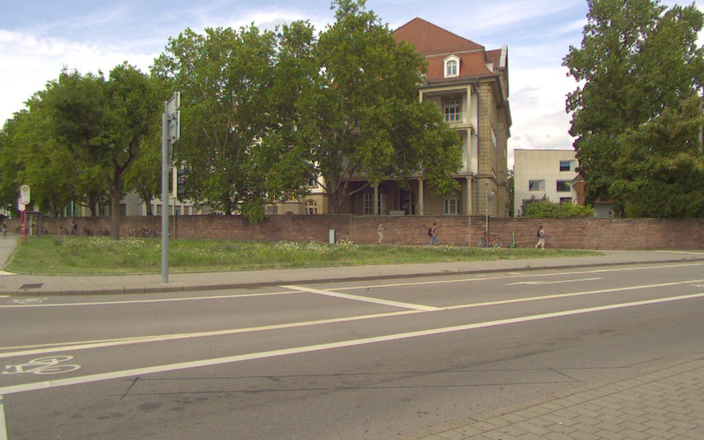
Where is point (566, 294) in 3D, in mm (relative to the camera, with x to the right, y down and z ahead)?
(4817, 1632, 12469)

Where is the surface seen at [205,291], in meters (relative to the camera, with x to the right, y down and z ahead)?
(-3.65, 1.70, 12.74)

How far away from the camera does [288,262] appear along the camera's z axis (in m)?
19.2

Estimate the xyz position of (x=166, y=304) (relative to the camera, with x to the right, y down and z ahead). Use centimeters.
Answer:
(-380, 166, 1038)

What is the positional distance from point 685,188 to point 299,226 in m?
29.1

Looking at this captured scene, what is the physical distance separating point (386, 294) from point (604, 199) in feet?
236

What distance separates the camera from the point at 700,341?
23.9 ft

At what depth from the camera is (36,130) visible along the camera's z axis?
53.7 m

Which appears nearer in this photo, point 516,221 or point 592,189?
point 516,221

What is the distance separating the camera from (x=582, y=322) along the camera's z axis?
28.3ft

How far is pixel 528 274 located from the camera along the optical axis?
18481 mm

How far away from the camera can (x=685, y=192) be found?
135ft

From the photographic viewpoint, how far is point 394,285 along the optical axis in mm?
14441

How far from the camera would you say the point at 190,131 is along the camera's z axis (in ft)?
141

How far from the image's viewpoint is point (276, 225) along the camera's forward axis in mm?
45405

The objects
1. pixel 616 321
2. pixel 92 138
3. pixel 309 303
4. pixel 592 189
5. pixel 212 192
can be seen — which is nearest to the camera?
pixel 616 321

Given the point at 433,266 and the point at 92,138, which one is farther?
the point at 92,138

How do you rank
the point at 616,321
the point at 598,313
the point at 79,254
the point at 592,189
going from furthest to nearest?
the point at 592,189 → the point at 79,254 → the point at 598,313 → the point at 616,321

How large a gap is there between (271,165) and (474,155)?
867 inches

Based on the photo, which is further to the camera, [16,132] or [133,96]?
[16,132]

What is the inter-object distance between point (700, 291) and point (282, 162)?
2927cm

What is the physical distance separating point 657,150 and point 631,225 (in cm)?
676

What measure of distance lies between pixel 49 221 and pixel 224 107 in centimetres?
3741
